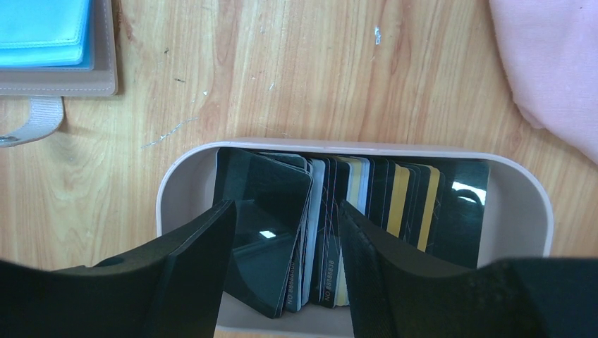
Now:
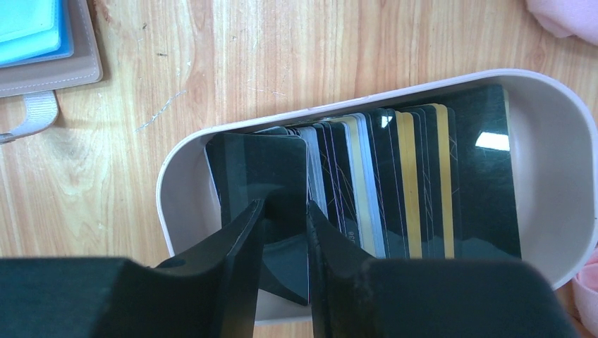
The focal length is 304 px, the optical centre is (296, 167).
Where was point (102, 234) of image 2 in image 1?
[89, 242]
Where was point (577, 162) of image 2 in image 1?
[538, 240]
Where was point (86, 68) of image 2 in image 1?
[101, 82]
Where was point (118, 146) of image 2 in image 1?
[121, 159]
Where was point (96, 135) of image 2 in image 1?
[100, 145]
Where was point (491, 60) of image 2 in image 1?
[477, 136]
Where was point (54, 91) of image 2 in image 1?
[62, 97]
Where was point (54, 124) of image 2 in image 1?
[58, 129]
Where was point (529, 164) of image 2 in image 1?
[498, 230]
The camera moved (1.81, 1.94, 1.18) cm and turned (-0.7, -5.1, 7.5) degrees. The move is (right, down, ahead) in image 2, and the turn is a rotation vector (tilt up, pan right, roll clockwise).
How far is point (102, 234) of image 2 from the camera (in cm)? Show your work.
In image 1: (89, 242)
Lens distortion: small
With the camera's turn undone = (89, 242) rotated by (0.7, 5.1, -7.5) degrees = (137, 257)
Shift in x = 137 − 102 = 35 px
Pixels from centre = 137 − 296 = -159 px
Depth = (focal length × move right − pixels from centre × move ahead) ÷ shift = (304 × 1.81 − (-159) × 1.18) ÷ 35 = (550.24 − (-187.62)) ÷ 35 = 737.86 ÷ 35 = 21.1 cm
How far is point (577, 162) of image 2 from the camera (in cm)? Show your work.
In image 1: (538, 240)
Lens distortion: small
With the camera's turn undone = (538, 240) rotated by (0.7, 5.1, -7.5) degrees = (593, 205)
Shift in y = 205 − 162 = 43 px
Pixels from centre = 205 − 167 = 38 px
Depth = (focal length × move down − pixels from centre × move ahead) ÷ shift = (304 × 1.94 − 38 × 1.18) ÷ 43 = (589.76 − 44.84) ÷ 43 = 544.92 ÷ 43 = 12.7 cm
